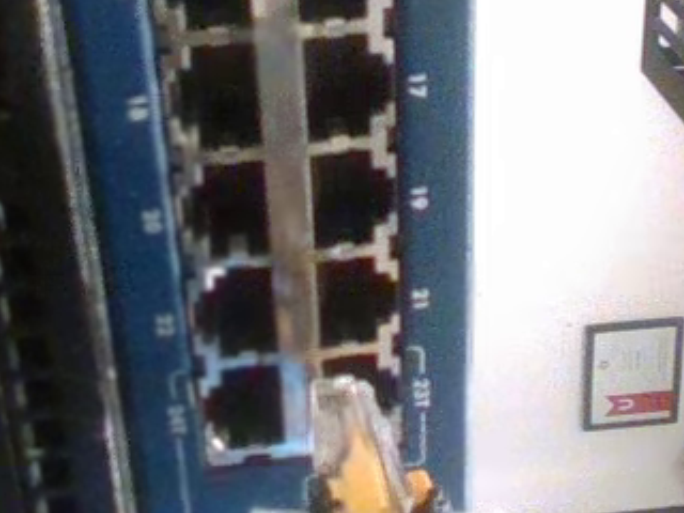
### what depth is the blue switch at (428, 69) at
In metres, please. Digits only.
0.15

### closer one? the point at (67, 176) / the point at (678, 208)
point at (67, 176)

### Depth estimate for the point at (593, 486), please. In metres, please. Digits only.
6.22

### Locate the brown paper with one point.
not in frame

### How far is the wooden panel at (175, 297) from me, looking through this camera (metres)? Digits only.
no wooden panel in view

